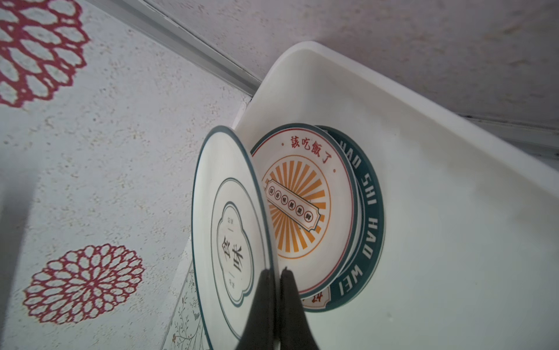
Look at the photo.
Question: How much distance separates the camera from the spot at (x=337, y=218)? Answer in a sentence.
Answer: The image puts the spot at (x=337, y=218) at a depth of 18.8 centimeters.

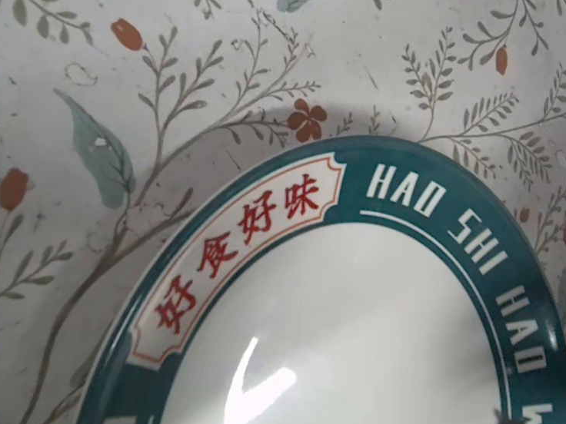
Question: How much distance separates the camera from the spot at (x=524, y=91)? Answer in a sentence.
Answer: The image puts the spot at (x=524, y=91) at a depth of 23.1 centimeters.

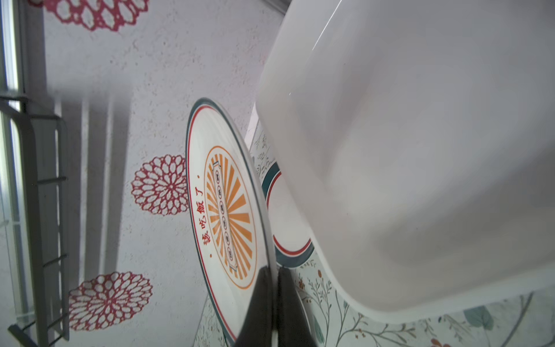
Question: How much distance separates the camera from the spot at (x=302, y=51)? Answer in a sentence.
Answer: The image puts the spot at (x=302, y=51) at a depth of 33.2 centimeters.

